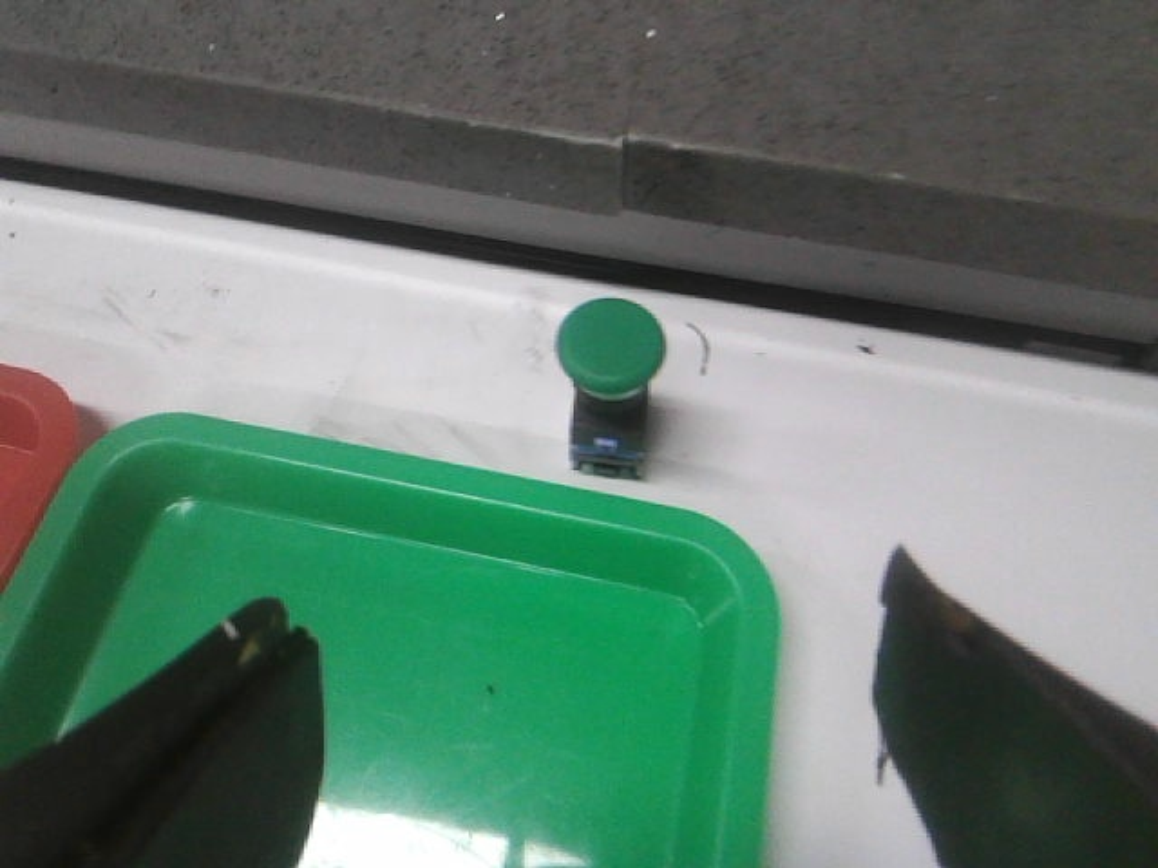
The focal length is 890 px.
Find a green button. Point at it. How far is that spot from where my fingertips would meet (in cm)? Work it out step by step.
Where the fingertips would meet: at (596, 657), depth ≈ 11.7 cm
Green button: at (608, 344), depth ≈ 30.2 cm
Forward = object depth - fingertip depth = 30.2 - 11.7 = 18.5 cm
Right of the fingertips ≈ 0.9 cm
Down from the fingertips ≈ -5.5 cm
Straight-line distance = √(forward² + right² + down²) = √(18.5² + 0.9² + (-5.5)²) = 19.3 cm
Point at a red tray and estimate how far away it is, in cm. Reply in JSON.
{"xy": [38, 415], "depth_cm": 34.5}
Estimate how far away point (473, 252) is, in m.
0.418
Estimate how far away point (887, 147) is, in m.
0.320
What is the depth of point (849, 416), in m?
0.372
